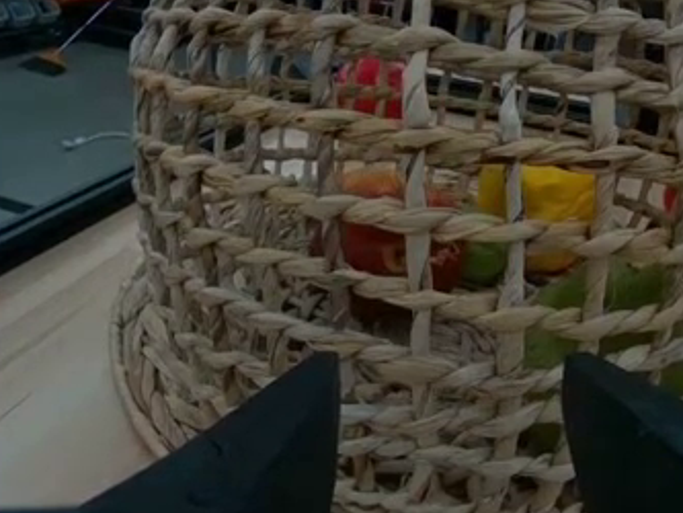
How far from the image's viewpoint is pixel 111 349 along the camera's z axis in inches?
13.66

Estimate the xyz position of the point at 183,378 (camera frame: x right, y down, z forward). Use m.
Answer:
(-0.062, 0.049, 0.270)

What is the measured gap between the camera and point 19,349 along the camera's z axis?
13.91 inches

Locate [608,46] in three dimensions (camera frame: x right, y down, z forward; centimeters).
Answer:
(7.5, -5.9, 18.2)

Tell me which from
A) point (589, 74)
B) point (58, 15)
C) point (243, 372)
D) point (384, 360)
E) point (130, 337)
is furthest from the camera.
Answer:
point (58, 15)

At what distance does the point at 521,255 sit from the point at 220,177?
0.096 meters

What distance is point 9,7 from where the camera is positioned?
13.104 ft

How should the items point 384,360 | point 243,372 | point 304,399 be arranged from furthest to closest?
1. point 243,372
2. point 384,360
3. point 304,399

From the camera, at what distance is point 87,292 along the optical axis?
40.3 cm

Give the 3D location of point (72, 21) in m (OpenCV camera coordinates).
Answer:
(-1.639, -1.441, 4.252)

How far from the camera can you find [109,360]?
343 mm

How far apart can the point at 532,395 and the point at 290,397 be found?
0.443ft

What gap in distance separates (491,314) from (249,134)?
3.55 inches

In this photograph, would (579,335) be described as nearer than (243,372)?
Yes

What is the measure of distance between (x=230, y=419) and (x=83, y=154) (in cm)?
298.5

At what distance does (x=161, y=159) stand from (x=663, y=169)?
15.9cm

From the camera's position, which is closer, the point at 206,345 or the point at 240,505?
the point at 240,505

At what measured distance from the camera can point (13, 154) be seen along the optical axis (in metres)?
2.795

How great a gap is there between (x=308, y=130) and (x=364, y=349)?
6.8 cm

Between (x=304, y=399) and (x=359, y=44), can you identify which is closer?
(x=304, y=399)

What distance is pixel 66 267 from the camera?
1.406ft

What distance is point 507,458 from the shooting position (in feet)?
0.676

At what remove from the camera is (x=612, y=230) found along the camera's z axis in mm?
185
